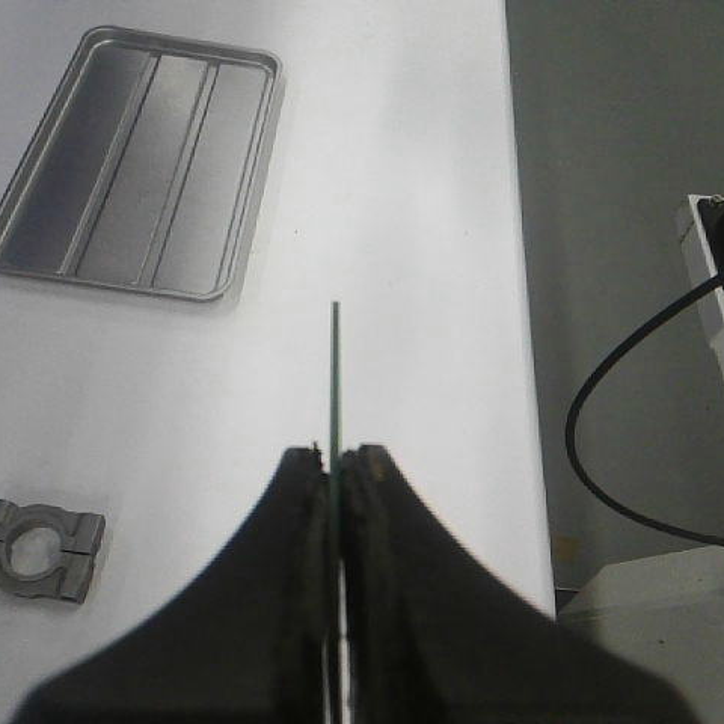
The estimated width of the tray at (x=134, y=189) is 14.7 cm.
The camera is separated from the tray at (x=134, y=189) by 47.4 cm.
